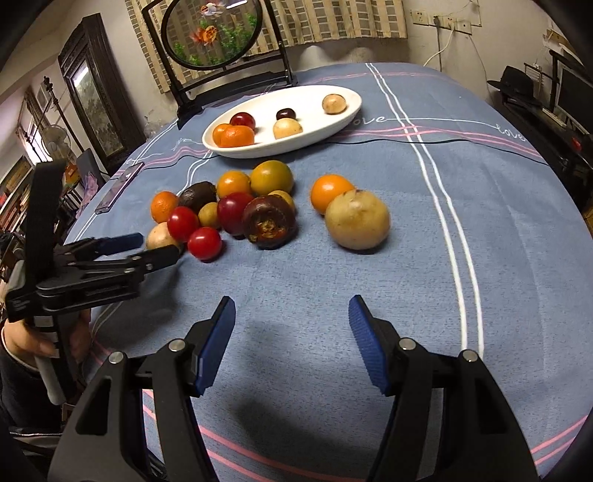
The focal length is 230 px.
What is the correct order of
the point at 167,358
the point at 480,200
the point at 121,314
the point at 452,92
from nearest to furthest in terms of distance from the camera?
the point at 167,358 → the point at 480,200 → the point at 121,314 → the point at 452,92

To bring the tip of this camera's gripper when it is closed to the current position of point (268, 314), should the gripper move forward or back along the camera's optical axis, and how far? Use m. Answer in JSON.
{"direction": "forward", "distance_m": 0.019}

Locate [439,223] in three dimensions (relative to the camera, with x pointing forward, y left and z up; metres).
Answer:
(0.155, -0.116, 0.015)

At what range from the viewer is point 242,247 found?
0.636 ft

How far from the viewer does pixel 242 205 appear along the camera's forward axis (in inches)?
7.25

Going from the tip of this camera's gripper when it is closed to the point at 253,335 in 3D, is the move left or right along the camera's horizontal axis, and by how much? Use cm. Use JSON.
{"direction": "left", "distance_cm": 2.8}

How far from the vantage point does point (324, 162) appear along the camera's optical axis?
240 millimetres

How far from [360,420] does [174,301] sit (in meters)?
0.168

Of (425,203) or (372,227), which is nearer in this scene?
(372,227)

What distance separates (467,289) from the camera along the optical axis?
11.6 cm

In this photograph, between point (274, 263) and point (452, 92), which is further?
point (452, 92)

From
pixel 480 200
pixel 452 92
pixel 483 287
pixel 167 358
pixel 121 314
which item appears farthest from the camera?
pixel 452 92

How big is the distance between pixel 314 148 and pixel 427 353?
0.831ft

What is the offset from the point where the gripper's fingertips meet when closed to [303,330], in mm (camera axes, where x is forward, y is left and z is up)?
(7, -5, -19)

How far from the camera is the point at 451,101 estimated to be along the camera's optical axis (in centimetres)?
27.4

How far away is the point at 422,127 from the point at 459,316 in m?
0.247

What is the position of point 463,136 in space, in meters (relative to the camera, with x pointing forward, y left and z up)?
(0.205, -0.215, 0.133)

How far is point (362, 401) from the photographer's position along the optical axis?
0.320 ft

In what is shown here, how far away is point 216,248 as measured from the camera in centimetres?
18.5

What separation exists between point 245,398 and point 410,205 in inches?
7.51

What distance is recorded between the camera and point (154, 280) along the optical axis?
196mm

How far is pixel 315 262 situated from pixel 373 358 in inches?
3.76

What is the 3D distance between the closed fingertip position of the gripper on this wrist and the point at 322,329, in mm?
25

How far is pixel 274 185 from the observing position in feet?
0.667

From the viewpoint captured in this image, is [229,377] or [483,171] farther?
[483,171]

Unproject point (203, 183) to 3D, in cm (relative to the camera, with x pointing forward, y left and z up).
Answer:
(21.6, 9.3, 6.0)

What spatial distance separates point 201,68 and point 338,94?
1.423ft
